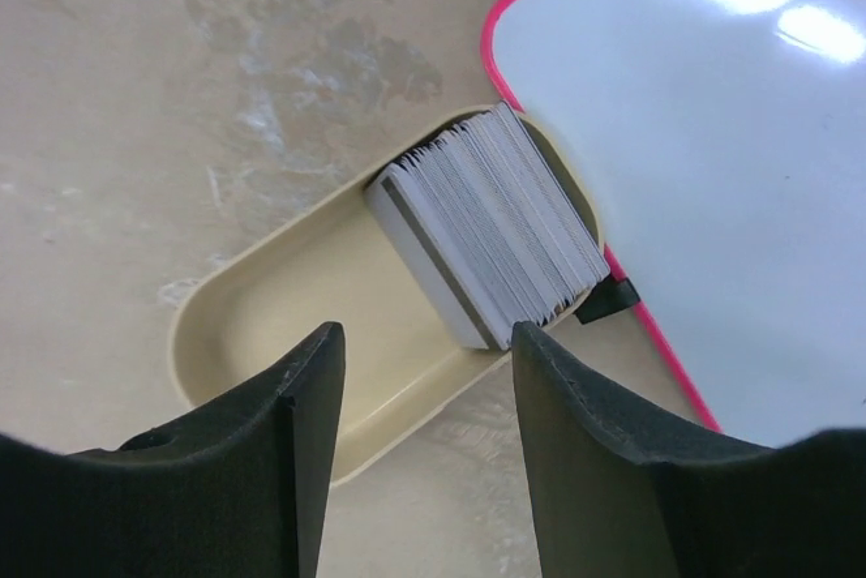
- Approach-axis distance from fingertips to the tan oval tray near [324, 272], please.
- about 8.7 centimetres
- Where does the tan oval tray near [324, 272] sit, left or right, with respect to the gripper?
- left
